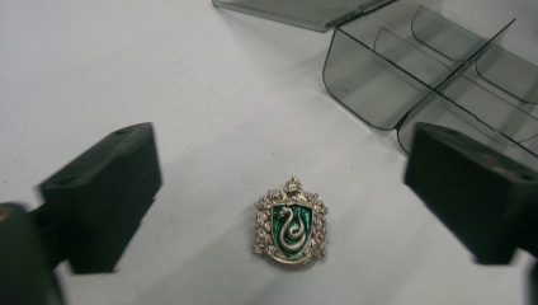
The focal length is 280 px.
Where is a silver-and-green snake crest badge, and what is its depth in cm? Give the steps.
Pixel: (292, 212)
Edges: (288, 267), (294, 178)
Apparent span = sqrt((294 - 288)^2 + (267 - 178)^2) = 89 px
Physical span: about 4.2 cm
Distance = focal length * physical span / apparent span = 280 * 4.2 / 89 = 13.2 cm
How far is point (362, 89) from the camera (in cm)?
19.3
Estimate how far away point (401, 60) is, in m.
0.220
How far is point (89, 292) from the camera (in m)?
0.108
